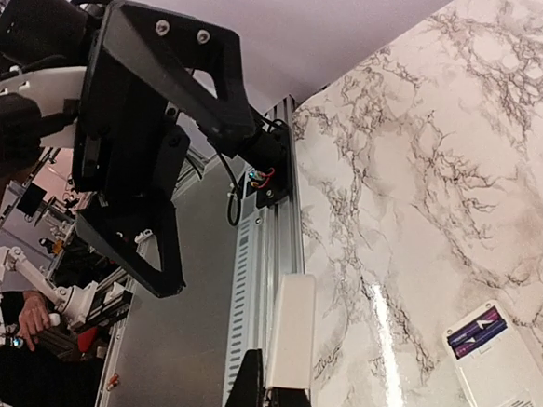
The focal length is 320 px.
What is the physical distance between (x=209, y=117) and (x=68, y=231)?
323.7cm

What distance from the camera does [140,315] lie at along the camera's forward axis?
2.039 feet

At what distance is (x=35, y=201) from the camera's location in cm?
275.2

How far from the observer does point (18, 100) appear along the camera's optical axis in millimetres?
110

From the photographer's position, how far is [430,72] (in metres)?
0.406

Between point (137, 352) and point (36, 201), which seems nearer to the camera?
point (137, 352)

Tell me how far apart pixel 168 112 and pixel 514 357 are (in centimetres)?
29.1

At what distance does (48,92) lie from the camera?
0.132 metres

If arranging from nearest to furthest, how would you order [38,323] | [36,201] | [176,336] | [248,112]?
1. [248,112]
2. [176,336]
3. [38,323]
4. [36,201]

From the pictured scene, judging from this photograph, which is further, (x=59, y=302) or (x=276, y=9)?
(x=59, y=302)

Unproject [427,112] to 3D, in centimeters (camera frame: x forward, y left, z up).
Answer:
(37.1, -20.2, 11.7)

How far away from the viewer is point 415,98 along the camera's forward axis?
0.401m

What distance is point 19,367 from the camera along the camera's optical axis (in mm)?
628

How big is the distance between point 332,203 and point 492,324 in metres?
0.254

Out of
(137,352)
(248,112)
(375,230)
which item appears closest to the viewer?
(248,112)

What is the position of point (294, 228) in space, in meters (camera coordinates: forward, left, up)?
(0.436, -0.032, -0.034)

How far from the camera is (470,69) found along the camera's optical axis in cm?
34.8

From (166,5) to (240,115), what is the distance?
611 millimetres

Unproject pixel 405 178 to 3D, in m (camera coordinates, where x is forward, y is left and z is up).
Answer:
(0.345, -0.153, 0.028)

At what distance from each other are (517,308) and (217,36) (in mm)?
272

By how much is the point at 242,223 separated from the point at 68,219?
117.36 inches

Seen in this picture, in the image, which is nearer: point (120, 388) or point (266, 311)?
point (266, 311)

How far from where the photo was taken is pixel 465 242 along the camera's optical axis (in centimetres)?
25.3
